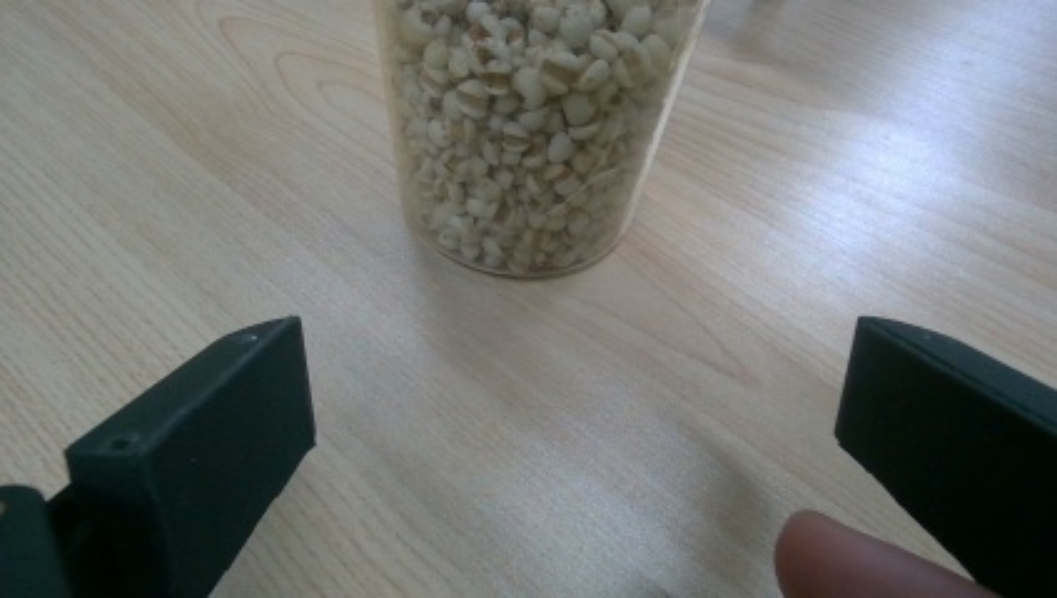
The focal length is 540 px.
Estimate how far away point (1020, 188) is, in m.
0.186
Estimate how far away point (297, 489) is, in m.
0.112
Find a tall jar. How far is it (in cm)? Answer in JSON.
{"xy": [534, 80], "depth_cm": 10.1}
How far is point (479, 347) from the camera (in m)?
0.135
